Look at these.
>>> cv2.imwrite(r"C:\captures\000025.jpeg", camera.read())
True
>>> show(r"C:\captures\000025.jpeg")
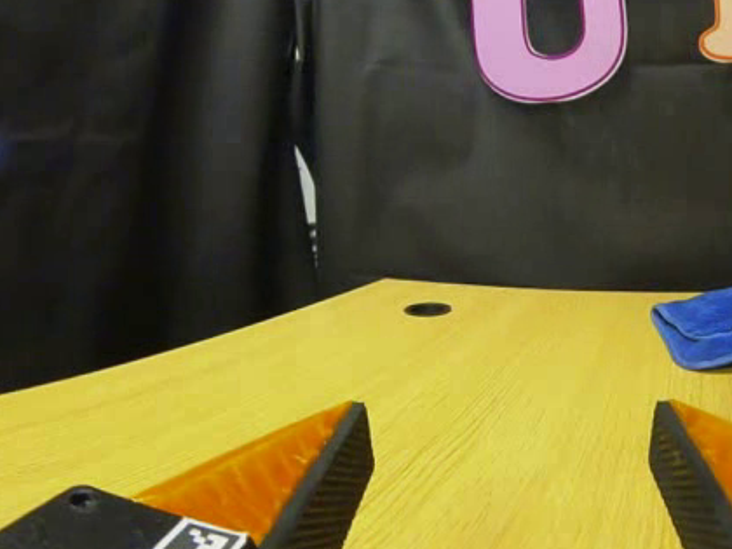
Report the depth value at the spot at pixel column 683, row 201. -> About 77 cm from the camera.
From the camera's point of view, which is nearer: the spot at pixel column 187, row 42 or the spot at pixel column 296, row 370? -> Looks like the spot at pixel column 296, row 370.
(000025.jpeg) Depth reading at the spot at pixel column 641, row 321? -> The camera is 59 cm from the spot at pixel column 641, row 321.
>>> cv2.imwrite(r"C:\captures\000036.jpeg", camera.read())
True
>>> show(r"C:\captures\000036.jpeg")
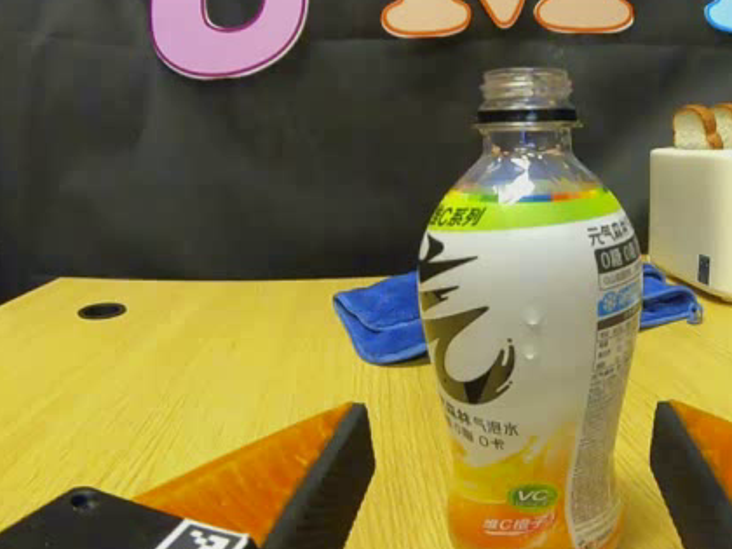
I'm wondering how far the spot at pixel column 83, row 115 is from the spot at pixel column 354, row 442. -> Roughly 95 cm.
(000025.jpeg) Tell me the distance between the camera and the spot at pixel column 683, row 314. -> Depth: 53 cm.
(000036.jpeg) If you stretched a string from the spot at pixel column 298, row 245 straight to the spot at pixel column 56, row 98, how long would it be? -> Roughly 55 cm in a straight line.
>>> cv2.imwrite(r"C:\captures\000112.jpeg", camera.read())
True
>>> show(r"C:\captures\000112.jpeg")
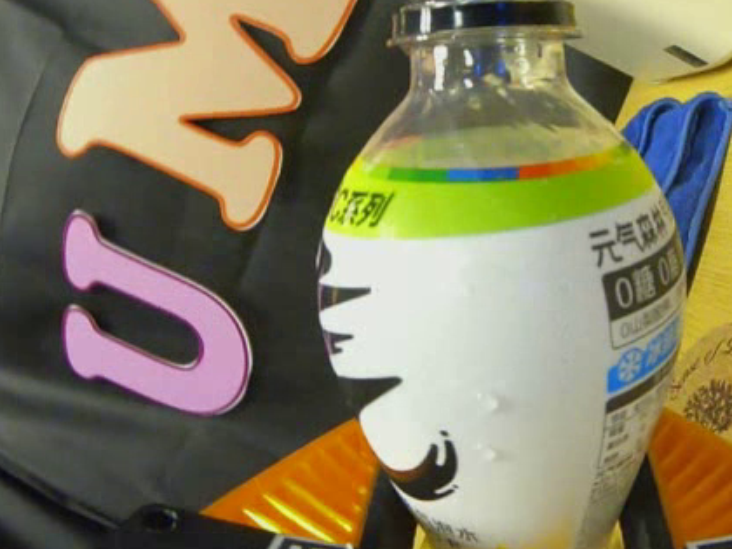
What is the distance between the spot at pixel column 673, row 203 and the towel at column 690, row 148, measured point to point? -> Around 5 cm, point to point.
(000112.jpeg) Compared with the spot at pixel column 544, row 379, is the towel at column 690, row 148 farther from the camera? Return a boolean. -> true
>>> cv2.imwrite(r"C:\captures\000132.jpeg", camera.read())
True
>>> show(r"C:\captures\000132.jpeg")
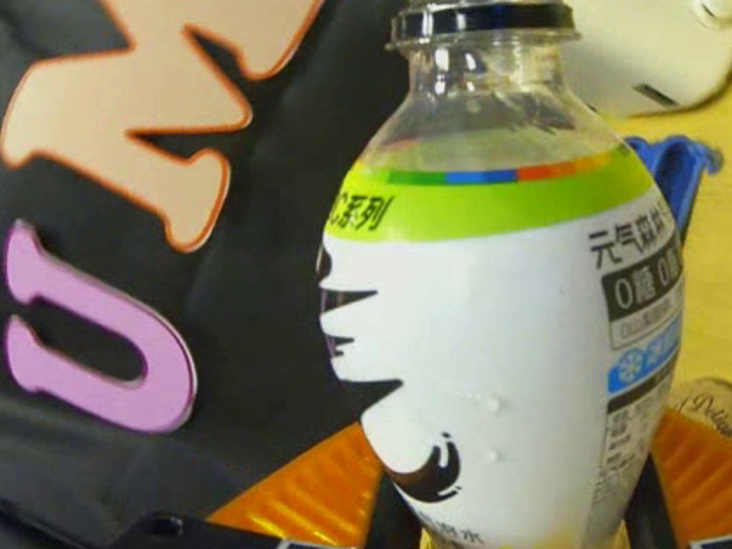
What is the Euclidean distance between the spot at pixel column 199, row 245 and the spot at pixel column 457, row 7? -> They're about 74 cm apart.
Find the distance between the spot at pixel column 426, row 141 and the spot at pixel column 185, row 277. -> Estimated: 75 cm.
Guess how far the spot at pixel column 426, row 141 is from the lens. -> It's roughly 8 cm from the lens.
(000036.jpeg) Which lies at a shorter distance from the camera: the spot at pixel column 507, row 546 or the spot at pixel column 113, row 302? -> Closer: the spot at pixel column 507, row 546
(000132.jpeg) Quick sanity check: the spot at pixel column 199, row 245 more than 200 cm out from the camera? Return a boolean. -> false
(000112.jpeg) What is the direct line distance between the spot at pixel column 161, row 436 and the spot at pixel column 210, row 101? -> 65 cm
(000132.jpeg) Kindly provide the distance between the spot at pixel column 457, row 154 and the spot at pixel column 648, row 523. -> Close to 8 cm.
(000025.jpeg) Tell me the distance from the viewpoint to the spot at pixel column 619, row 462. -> Maybe 32 cm.
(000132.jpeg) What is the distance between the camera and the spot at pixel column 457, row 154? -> Maybe 8 cm.
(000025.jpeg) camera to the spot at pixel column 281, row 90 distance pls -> It's roughly 112 cm from the lens.
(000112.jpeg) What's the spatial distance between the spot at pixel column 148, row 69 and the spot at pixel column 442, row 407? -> It's about 84 cm.
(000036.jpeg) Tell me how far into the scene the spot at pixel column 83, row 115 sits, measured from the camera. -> 88 cm from the camera.
